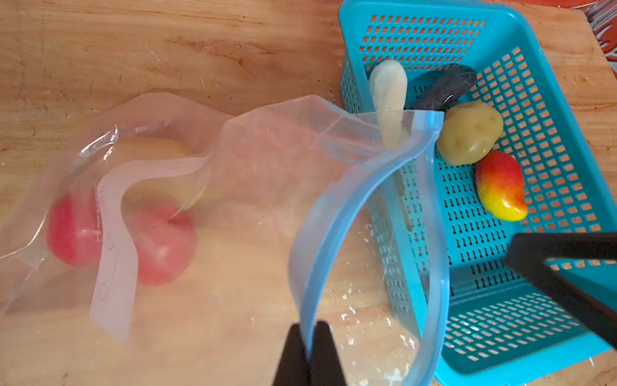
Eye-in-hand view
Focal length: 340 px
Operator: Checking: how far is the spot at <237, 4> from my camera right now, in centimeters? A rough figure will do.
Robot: 42 centimeters
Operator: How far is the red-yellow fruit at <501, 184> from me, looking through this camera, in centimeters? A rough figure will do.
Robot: 40 centimeters
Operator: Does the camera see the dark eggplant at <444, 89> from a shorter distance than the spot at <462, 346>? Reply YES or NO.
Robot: NO
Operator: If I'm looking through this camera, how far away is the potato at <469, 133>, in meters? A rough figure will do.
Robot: 0.40 meters
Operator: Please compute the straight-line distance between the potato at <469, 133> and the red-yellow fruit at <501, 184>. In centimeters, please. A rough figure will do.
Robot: 7 centimeters
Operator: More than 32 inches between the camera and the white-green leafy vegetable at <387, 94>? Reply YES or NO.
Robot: NO
